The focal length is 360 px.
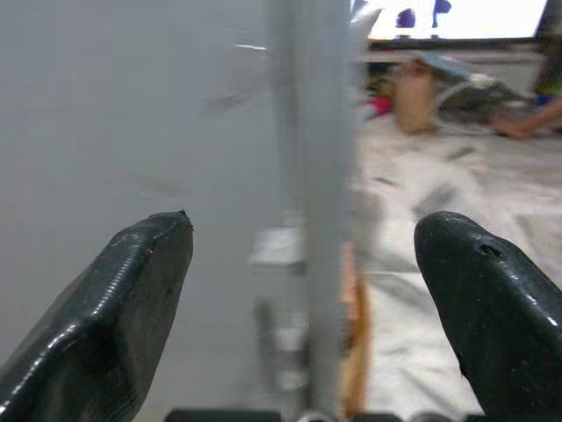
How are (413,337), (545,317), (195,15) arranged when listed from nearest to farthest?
1. (545,317)
2. (195,15)
3. (413,337)

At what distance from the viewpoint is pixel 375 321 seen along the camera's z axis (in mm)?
1004

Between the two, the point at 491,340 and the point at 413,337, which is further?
the point at 413,337

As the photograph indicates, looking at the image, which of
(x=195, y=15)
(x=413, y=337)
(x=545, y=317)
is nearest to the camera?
(x=545, y=317)

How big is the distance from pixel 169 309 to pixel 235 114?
17.1 centimetres

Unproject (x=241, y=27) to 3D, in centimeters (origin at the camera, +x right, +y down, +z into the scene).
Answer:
(-2.4, -10.3, 20.3)

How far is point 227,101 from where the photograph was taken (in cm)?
22.7

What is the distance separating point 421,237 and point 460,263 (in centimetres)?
2.1

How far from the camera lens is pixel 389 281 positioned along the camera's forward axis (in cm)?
111.3

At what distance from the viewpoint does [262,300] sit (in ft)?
1.108

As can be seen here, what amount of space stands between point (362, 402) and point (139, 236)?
0.915 metres

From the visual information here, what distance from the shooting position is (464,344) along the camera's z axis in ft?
0.261

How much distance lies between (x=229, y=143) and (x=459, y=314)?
0.193m

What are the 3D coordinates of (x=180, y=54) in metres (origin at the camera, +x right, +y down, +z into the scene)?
(-0.060, -0.091, 0.211)

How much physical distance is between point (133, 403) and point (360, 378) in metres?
0.894

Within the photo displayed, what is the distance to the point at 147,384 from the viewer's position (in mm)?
73

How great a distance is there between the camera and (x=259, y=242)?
29.5 centimetres

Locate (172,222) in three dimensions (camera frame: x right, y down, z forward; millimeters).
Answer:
(-26, 3, 86)

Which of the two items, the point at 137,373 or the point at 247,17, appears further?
the point at 247,17

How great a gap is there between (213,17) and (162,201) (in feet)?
0.452

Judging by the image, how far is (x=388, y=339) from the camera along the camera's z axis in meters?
0.958

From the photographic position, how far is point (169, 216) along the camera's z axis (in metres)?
0.090

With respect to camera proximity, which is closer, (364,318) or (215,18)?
(215,18)
